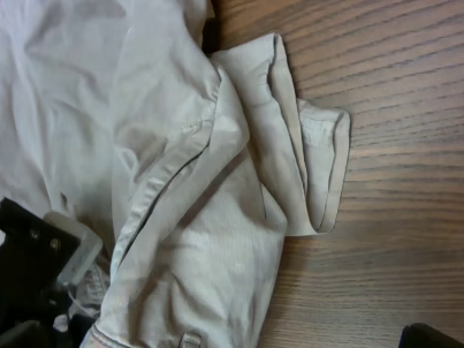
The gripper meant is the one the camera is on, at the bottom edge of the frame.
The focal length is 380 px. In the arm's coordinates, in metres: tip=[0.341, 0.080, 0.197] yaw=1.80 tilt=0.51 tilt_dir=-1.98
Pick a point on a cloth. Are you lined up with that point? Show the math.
Cloth: at (151, 138)
Spot straight below the gripper: (336, 218)
Error right in the picture ≈ -0.140 m
Error up in the picture ≈ 0.058 m
Picture right, in the arm's axes = (cos(yaw), sin(yaw)) = (cos(1.80), sin(1.80)) = (-0.227, 0.974)
Picture up, in the arm's axes = (-sin(yaw), cos(yaw)) = (-0.974, -0.227)
Move = error right · picture right + error up · picture up = -0.140 · (-0.227, 0.974) + 0.058 · (-0.974, -0.227) = (-0.025, -0.150) m
Goal = tip + move = (0.341, 0.080) + (-0.025, -0.150) = (0.316, -0.070) m
Distance to move = √((-0.025)² + (-0.150)²) = 0.152 m
Lined up (within 0.02 m)? 0.152 ≥ 0.02, so no
